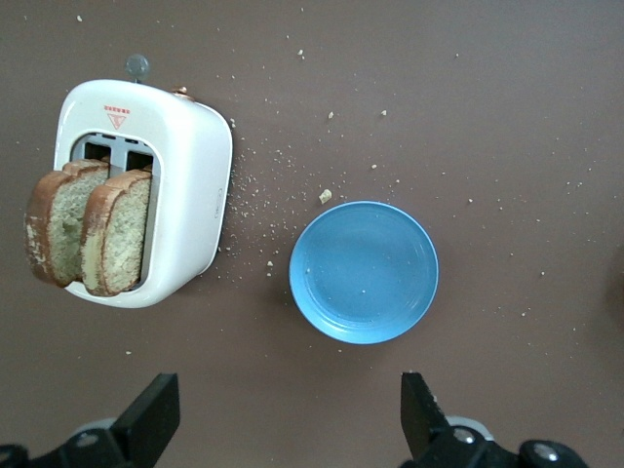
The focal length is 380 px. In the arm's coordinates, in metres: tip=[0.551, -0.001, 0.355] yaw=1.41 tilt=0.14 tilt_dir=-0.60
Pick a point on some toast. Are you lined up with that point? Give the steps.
Toast: pixel (55, 212)
Going straight down, the gripper lands at: (323, 228)
Offset right in the picture ≈ -0.207 m
Offset up in the picture ≈ 0.057 m
Picture right, in the arm's axes = (cos(yaw), sin(yaw)) = (cos(1.41), sin(1.41)) = (0.160, 0.987)
Picture up, in the arm's axes = (-sin(yaw), cos(yaw)) = (-0.987, 0.160)
Move = offset right × picture right + offset up × picture up = -0.207 × (0.160, 0.987) + 0.057 × (-0.987, 0.160) = (-0.089, -0.195) m
Target = tip + move = (0.551, -0.001) + (-0.089, -0.195) = (0.462, -0.196) m
Length of the move = √((-0.089)² + (-0.195)²) = 0.214 m
Lined up (within 0.02 m)? 0.214 ≥ 0.02, so no
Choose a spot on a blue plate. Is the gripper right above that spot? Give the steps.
Blue plate: pixel (363, 260)
Going straight down, the gripper lands at: (323, 228)
Offset right in the picture ≈ 0.053 m
Offset up in the picture ≈ -0.047 m
Picture right, in the arm's axes = (cos(yaw), sin(yaw)) = (cos(1.41), sin(1.41)) = (0.160, 0.987)
Picture up, in the arm's axes = (-sin(yaw), cos(yaw)) = (-0.987, 0.160)
Move = offset right × picture right + offset up × picture up = 0.053 × (0.160, 0.987) + (-0.047) × (-0.987, 0.160) = (0.055, 0.045) m
Target = tip + move = (0.551, -0.001) + (0.055, 0.045) = (0.606, 0.044) m
Length of the move = √(0.055² + 0.045²) = 0.071 m
Lined up (within 0.02 m)? 0.071 ≥ 0.02, so no
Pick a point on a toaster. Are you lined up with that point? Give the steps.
Toaster: pixel (137, 124)
Going straight down, the gripper lands at: (323, 228)
Offset right in the picture ≈ -0.162 m
Offset up in the picture ≈ 0.128 m
Picture right, in the arm's axes = (cos(yaw), sin(yaw)) = (cos(1.41), sin(1.41)) = (0.160, 0.987)
Picture up, in the arm's axes = (-sin(yaw), cos(yaw)) = (-0.987, 0.160)
Move = offset right × picture right + offset up × picture up = -0.162 × (0.160, 0.987) + 0.128 × (-0.987, 0.160) = (-0.152, -0.139) m
Target = tip + move = (0.551, -0.001) + (-0.152, -0.139) = (0.399, -0.140) m
Length of the move = √((-0.152)² + (-0.139)²) = 0.206 m
Lined up (within 0.02 m)? 0.206 ≥ 0.02, so no
